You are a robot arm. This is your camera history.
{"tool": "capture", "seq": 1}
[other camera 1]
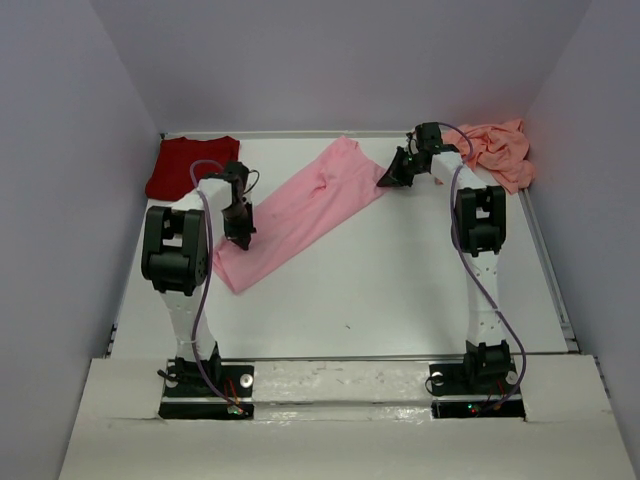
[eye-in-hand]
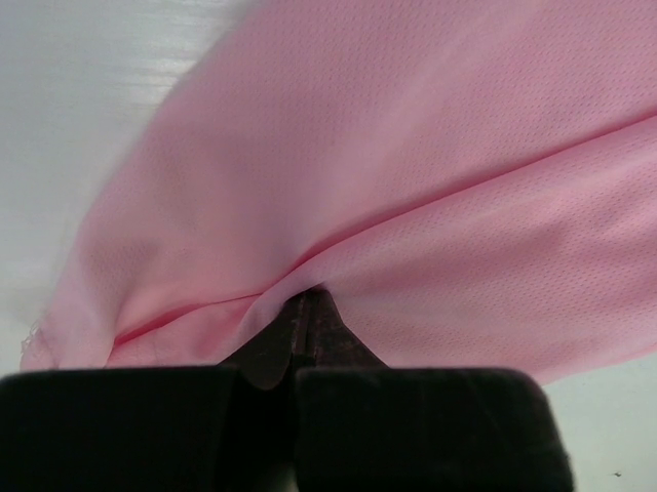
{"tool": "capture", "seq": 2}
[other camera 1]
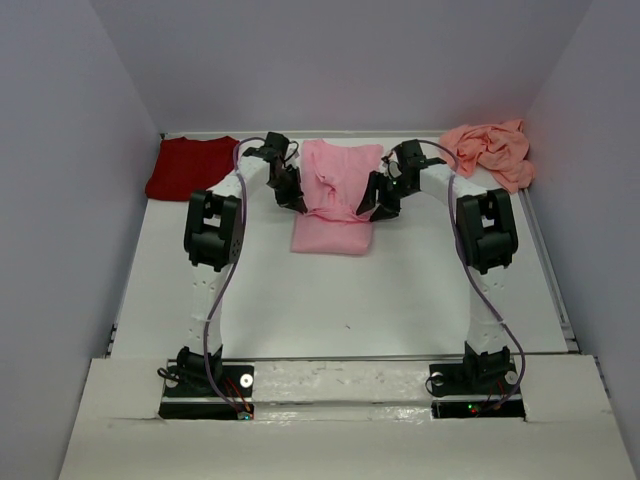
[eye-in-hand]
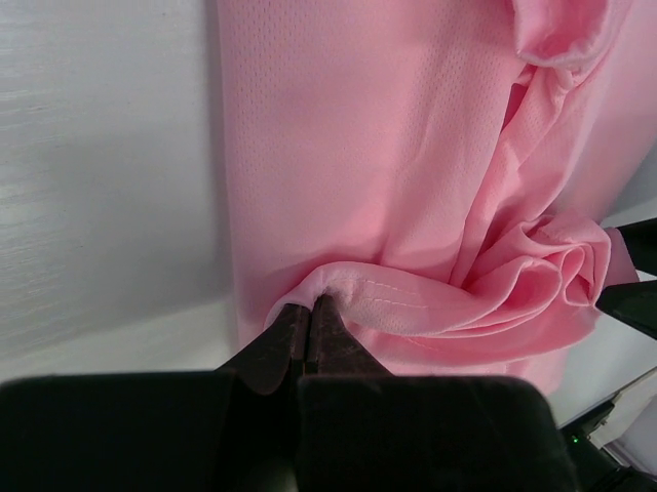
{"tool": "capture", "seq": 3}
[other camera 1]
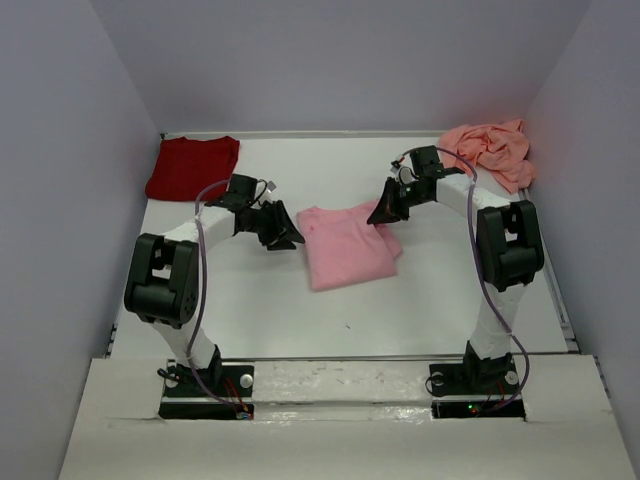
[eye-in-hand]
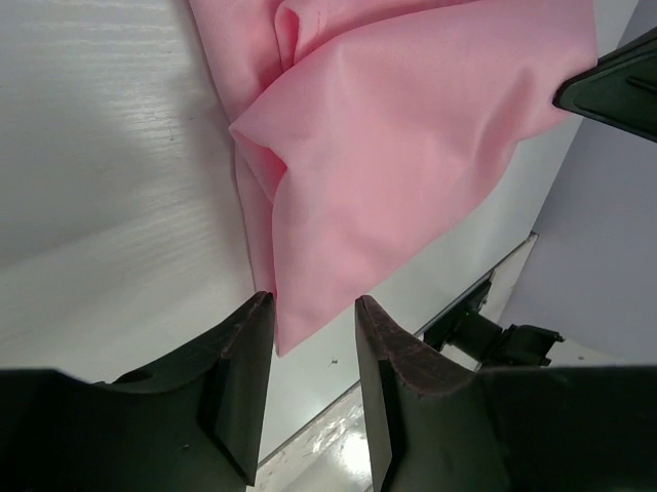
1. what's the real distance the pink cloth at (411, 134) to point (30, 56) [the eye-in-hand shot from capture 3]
16.1 cm.
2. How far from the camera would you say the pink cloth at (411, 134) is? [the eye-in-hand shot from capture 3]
21.1 cm.
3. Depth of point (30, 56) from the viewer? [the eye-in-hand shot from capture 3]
10.9 cm.
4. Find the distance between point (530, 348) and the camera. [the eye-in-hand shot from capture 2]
18.5 cm.
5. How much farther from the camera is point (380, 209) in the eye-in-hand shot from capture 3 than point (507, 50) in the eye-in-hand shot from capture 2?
10.6 cm.
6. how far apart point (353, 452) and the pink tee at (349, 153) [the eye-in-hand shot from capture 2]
10.2 cm.
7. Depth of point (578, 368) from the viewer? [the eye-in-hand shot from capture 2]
41.0 cm.
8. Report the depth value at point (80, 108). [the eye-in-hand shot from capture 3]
12.4 cm.
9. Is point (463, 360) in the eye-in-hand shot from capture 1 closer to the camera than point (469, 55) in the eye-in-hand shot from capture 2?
No.
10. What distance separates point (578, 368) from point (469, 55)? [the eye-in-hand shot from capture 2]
40.3 cm.
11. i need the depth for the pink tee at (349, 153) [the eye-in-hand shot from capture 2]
12.1 cm.
